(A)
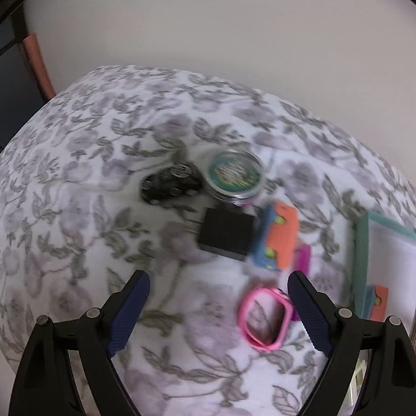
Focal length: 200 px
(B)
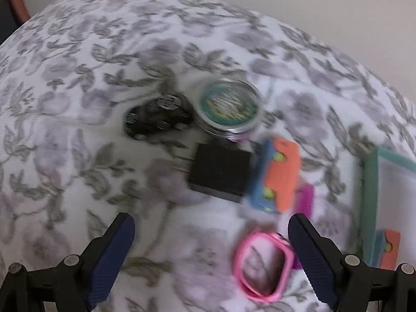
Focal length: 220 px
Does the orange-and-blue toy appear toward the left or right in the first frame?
Right.
